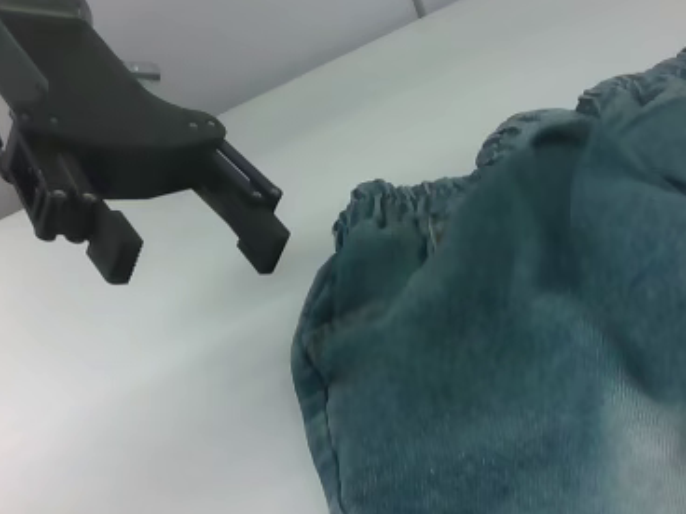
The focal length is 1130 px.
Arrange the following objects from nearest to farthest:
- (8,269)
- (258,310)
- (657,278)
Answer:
(657,278)
(258,310)
(8,269)

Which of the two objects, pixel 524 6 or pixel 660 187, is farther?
pixel 524 6

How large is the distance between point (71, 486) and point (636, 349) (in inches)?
9.88

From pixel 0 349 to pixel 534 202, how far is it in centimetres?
34.2

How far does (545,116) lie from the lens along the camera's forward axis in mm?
501

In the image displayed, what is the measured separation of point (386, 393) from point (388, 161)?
0.279 m

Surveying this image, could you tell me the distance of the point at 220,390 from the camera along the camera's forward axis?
1.693ft

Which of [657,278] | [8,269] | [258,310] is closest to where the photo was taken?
[657,278]

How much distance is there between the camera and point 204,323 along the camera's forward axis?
0.584 m

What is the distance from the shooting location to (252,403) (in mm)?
495

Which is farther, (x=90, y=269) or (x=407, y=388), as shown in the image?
(x=90, y=269)

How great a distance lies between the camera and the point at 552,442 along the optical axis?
37.4 centimetres

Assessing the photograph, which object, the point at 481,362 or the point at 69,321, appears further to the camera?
the point at 69,321

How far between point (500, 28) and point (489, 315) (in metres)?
0.427

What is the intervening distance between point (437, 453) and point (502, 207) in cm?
12.9

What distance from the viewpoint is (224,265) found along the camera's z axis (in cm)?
63.9

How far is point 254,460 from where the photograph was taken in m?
0.455

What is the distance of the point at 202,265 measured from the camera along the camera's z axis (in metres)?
0.652

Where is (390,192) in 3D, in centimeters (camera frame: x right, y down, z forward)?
(2.2, -3.0, 51.8)

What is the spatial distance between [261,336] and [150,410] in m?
0.064

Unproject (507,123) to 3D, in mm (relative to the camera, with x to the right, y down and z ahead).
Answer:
(75, -61, 513)

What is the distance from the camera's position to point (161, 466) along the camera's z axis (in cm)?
47.9

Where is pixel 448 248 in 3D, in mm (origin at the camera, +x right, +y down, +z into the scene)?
(44, -4, 471)
